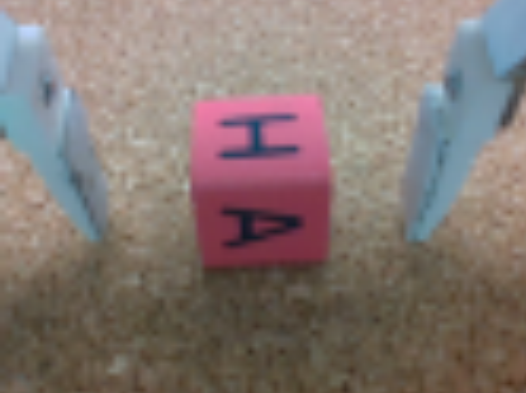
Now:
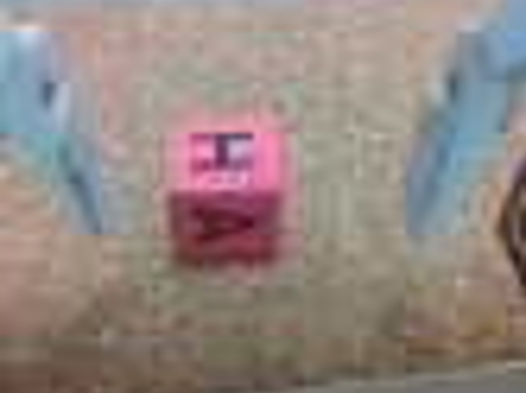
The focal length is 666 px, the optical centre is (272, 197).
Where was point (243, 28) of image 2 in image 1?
[282, 3]
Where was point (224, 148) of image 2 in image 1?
[261, 133]
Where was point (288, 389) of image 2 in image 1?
out of view
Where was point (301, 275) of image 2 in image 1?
[355, 286]
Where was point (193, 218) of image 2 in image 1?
[225, 218]
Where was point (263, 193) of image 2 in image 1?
[308, 186]
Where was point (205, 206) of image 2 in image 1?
[238, 203]
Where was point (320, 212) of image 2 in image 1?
[377, 210]
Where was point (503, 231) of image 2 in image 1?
out of view
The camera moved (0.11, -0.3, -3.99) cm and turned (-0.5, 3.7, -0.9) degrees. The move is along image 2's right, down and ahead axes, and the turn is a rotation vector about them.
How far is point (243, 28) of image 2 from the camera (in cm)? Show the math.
In image 1: (282, 3)
Lens distortion: small
With the camera's turn undone = (282, 3) rotated by (0.5, -3.7, 0.9) degrees = (242, -4)
Disparity in y = -4 - 28 = -32 px
Pixels from centre = -4 - 197 = -201 px
Depth = (focal length * move down - pixels from centre * move ahead) / disparity = (666 * (-0.3) - (-201) * (-3.99)) / (-32) = (-199.8 - 801.99) / (-32) = -1001.79 / (-32) = 31.3 cm
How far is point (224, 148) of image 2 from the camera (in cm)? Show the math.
In image 1: (261, 133)
Lens distortion: small
With the camera's turn undone = (261, 133) rotated by (0.5, -3.7, 0.9) degrees = (219, 126)
Disparity in y = 126 - 148 = -22 px
Pixels from centre = 126 - 197 = -71 px
Depth = (focal length * move down - pixels from centre * move ahead) / disparity = (666 * (-0.3) - (-71) * (-3.99)) / (-22) = (-199.8 - 283.29) / (-22) = -483.09 / (-22) = 22.0 cm
